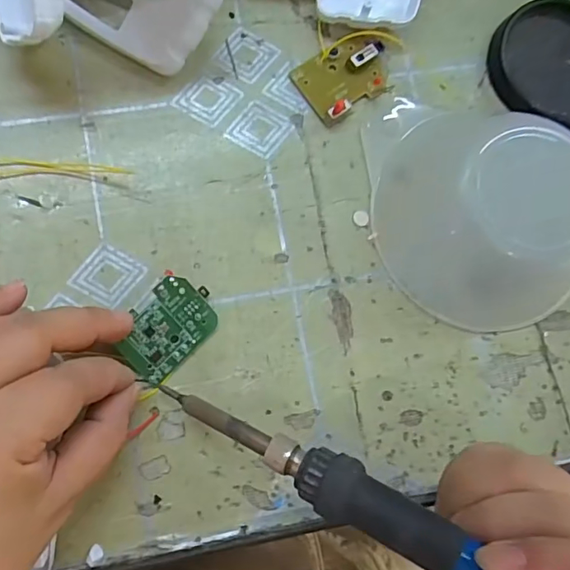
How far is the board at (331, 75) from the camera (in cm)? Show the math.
Edge pixels: (300, 93), (378, 41)
Physical span ≈ 4.6 cm
Span in the image = √((378 − 300)² + (93 − 41)²) = 94 px
Focal length ≈ 500 px
Depth = focal length × physical span ÷ span in the image = 500 × 4.6 ÷ 94 = 24.5 cm
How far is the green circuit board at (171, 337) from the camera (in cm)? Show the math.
Edge pixels: (127, 365), (205, 288)
Physical span ≈ 4.8 cm
Span in the image = √((205 − 127)² + (365 − 288)²) = 110 px
Depth = focal length × physical span ÷ span in the image = 500 × 4.8 ÷ 110 = 21.8 cm
